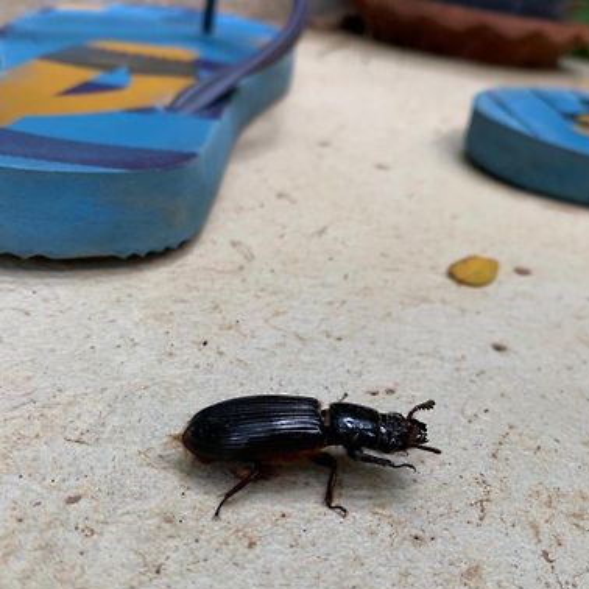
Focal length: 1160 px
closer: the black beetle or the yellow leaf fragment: The black beetle.
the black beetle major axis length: 3.4 centimeters.
